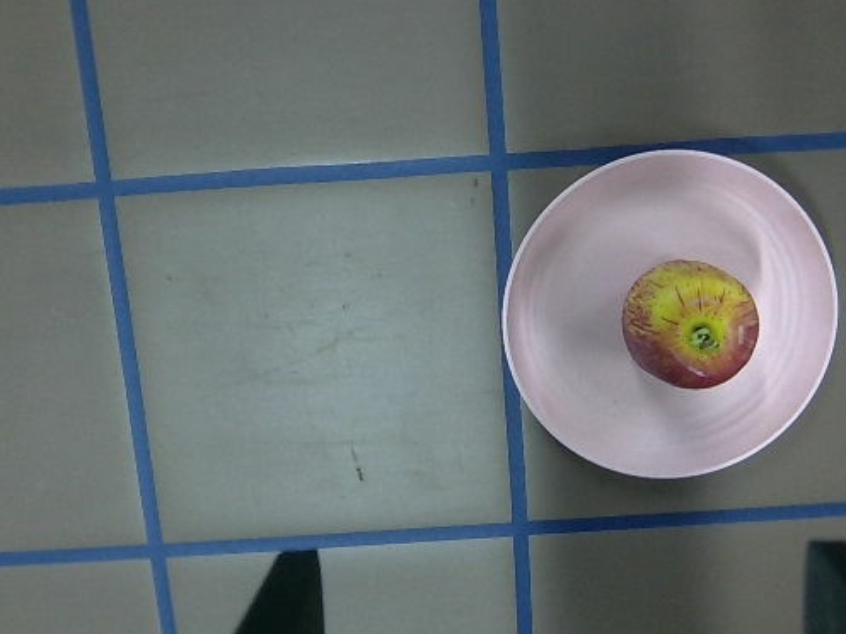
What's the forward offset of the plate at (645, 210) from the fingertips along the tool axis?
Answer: Around 32.7 centimeters.
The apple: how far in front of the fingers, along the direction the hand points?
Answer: Around 26.4 centimeters.
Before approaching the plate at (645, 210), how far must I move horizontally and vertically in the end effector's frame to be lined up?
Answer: Right 7.8 centimeters, up 6.6 centimeters.
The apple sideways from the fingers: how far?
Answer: Right 9.1 centimeters.
